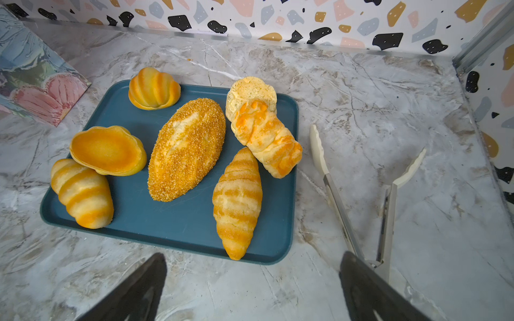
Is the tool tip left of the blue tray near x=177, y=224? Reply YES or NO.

NO

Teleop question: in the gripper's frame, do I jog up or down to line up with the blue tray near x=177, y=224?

down

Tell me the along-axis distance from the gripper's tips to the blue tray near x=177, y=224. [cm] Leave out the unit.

13.3

